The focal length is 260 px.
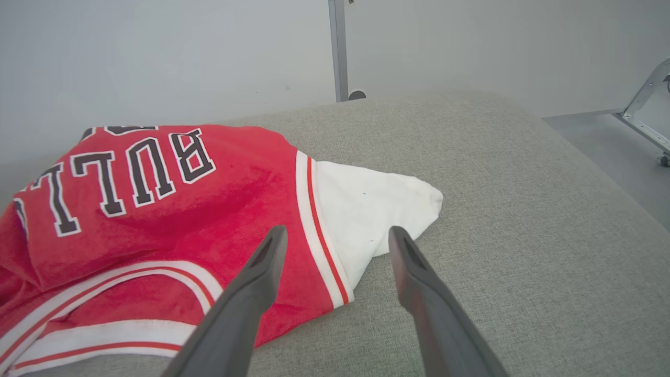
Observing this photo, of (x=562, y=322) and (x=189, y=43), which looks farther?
(x=189, y=43)

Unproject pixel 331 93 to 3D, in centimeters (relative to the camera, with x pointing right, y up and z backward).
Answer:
(-1.0, 25.1, -56.5)

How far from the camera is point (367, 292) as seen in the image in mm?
182

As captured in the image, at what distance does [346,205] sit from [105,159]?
0.624 ft

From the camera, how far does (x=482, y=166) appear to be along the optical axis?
26.2 cm

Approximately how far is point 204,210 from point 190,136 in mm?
69

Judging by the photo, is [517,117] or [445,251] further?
[517,117]

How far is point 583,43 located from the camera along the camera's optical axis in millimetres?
625

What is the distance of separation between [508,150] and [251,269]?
0.306 metres

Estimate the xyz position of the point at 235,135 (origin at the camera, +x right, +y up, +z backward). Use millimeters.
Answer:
(-90, 65, -232)

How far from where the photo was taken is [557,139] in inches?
11.64

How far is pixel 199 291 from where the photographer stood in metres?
0.177

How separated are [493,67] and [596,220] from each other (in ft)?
1.914

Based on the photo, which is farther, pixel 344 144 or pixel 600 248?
pixel 344 144

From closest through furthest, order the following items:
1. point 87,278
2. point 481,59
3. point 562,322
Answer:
1. point 562,322
2. point 87,278
3. point 481,59

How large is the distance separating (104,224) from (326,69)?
0.483 metres

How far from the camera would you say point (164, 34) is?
0.437m

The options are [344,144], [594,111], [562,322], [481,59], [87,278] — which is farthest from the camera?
[594,111]

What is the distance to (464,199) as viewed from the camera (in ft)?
0.765

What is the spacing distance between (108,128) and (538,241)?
373mm

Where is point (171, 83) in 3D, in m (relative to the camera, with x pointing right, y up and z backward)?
(-0.319, 0.243, -0.494)

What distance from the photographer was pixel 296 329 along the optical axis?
0.169 m

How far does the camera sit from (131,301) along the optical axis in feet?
0.589
